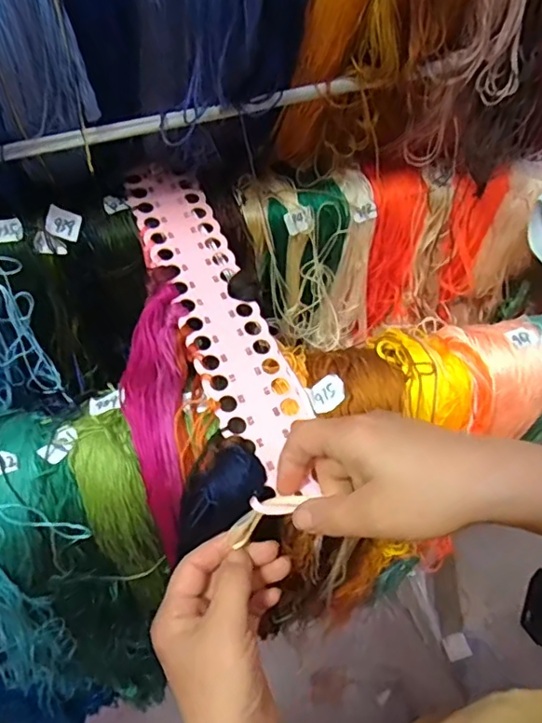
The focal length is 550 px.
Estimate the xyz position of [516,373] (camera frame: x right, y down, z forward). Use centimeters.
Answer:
(17.1, 0.8, 38.6)

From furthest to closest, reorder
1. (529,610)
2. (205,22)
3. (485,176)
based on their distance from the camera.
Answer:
(485,176), (205,22), (529,610)

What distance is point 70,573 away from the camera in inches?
14.35

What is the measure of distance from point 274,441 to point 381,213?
0.231 meters

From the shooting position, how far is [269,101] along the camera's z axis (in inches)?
13.89

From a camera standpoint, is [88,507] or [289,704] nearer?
[88,507]

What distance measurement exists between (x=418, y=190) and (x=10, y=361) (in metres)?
0.367

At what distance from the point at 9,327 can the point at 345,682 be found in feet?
3.602

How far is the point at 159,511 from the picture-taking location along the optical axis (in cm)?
34.4

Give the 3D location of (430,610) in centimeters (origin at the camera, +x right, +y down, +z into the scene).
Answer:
(36.4, 56.8, 126.0)

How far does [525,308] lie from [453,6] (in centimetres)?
36.3

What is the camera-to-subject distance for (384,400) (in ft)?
1.210

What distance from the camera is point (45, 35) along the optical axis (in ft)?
0.992

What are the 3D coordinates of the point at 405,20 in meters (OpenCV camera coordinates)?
(0.081, -0.206, 0.334)

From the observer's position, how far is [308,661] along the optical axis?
1.191m

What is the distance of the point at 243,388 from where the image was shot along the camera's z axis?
35.9 centimetres

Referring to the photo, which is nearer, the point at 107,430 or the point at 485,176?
the point at 107,430

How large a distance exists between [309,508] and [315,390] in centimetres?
8.6

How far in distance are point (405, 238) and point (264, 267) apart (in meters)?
0.129

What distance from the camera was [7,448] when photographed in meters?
0.332

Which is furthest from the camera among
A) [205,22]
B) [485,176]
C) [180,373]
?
[485,176]

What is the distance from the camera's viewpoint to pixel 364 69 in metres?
0.356

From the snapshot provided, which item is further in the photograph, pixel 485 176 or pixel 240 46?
pixel 485 176
